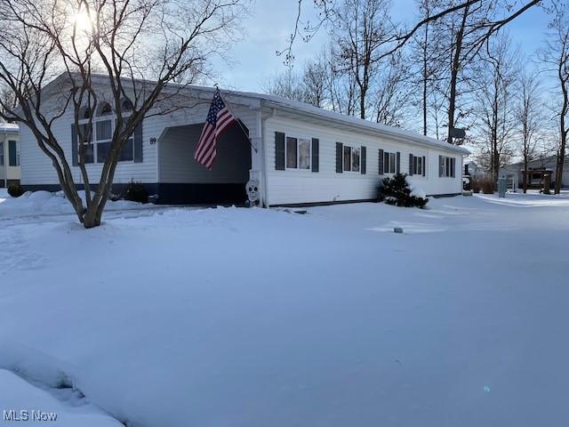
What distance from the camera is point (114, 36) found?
6809 millimetres

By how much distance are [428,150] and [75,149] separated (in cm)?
1503

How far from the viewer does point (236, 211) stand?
10102mm

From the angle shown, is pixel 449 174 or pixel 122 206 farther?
pixel 449 174

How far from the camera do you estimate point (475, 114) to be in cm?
3300

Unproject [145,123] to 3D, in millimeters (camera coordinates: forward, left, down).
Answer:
(13758, 4150, -2692)

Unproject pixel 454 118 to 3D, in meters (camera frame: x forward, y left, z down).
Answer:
(32.38, -11.95, -6.65)

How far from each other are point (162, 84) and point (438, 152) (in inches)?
724

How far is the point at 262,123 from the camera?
37.4 ft

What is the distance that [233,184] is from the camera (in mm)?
16641

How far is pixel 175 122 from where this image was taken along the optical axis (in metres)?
13.0

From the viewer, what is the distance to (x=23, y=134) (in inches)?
674

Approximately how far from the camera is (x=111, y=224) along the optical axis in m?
7.45

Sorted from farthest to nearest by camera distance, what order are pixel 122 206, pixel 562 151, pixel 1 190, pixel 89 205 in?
1. pixel 562 151
2. pixel 1 190
3. pixel 122 206
4. pixel 89 205

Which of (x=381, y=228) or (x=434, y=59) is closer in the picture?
(x=434, y=59)

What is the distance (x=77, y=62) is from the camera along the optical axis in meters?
7.13

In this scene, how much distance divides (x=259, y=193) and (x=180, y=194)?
3807 millimetres

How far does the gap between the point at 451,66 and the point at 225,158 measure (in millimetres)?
10051

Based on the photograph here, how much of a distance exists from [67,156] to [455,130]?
2189 centimetres

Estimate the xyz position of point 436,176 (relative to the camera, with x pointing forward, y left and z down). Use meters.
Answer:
(22.86, -7.56, -1.83)

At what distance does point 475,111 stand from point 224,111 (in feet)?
89.1

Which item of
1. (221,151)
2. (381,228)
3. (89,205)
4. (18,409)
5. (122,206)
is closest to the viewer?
(18,409)
